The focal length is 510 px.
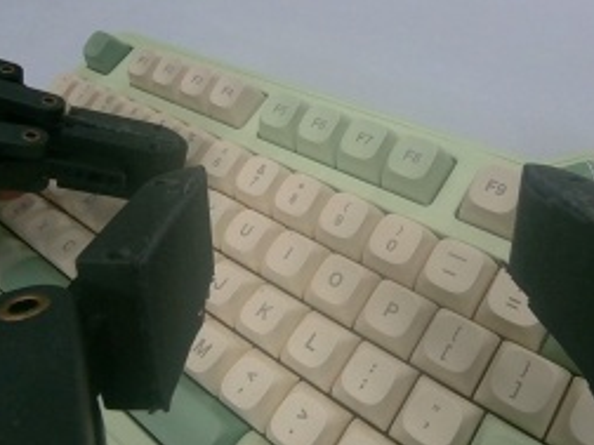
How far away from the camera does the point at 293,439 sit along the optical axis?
13.2 cm

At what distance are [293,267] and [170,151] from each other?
0.059m

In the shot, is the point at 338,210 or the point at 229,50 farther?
the point at 229,50

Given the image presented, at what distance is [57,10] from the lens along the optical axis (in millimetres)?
378

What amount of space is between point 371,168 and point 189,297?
0.310 feet

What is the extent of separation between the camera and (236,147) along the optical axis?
189mm

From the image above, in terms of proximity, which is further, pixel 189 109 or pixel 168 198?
pixel 189 109

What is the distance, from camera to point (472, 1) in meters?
0.252

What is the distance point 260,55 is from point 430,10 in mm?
93

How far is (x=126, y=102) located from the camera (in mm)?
226

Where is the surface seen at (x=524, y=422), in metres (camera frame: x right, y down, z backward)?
(0.054, 0.047, -0.120)

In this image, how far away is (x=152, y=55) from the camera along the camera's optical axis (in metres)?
0.235

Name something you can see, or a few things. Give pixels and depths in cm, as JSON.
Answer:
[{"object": "keyboard", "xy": [347, 229], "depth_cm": 15.7}]

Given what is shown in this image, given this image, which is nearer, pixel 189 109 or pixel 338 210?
pixel 338 210

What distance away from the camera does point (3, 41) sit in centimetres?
37.4

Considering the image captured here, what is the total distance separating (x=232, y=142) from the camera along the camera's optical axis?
19.2 cm

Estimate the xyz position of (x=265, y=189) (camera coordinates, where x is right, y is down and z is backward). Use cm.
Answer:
(-1.1, -1.1, -17.6)

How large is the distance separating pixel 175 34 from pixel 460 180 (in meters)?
0.224
